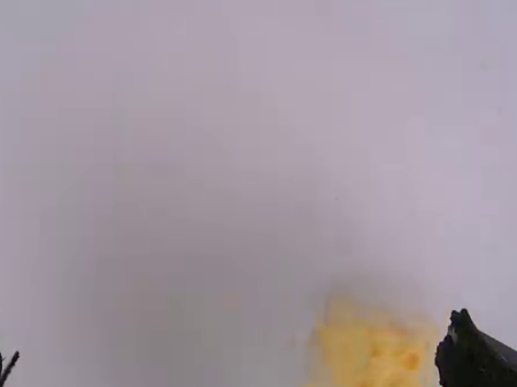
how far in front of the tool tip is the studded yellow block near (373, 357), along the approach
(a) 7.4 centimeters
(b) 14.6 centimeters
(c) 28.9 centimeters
(a)
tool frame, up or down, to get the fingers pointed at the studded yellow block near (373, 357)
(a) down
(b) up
(a)
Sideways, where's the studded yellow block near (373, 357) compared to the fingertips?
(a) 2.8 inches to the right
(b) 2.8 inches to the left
(a)
